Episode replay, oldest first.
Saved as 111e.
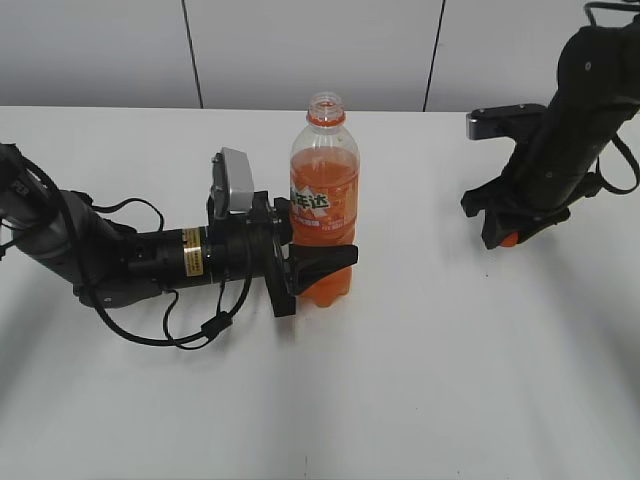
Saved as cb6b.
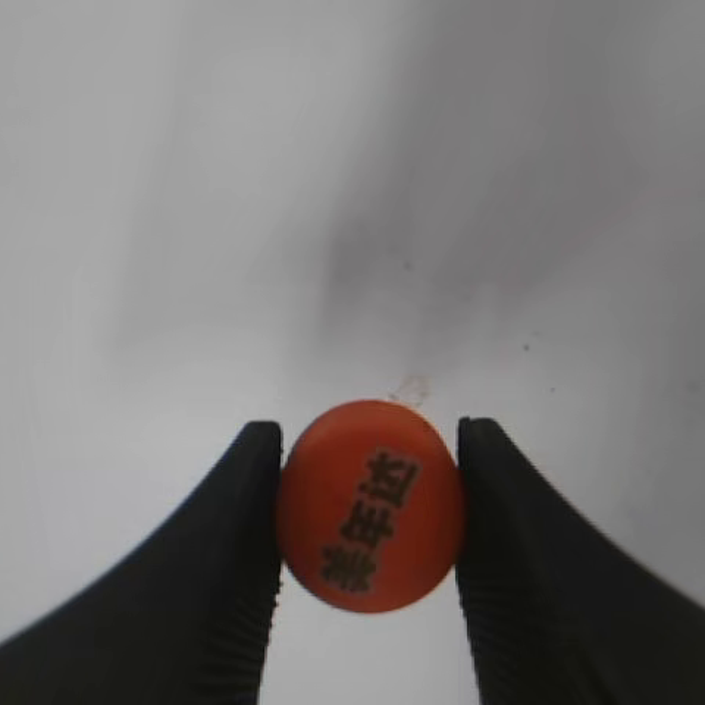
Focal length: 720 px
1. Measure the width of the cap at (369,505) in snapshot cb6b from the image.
~2.6 cm
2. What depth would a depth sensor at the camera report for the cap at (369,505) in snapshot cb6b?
~9.9 cm
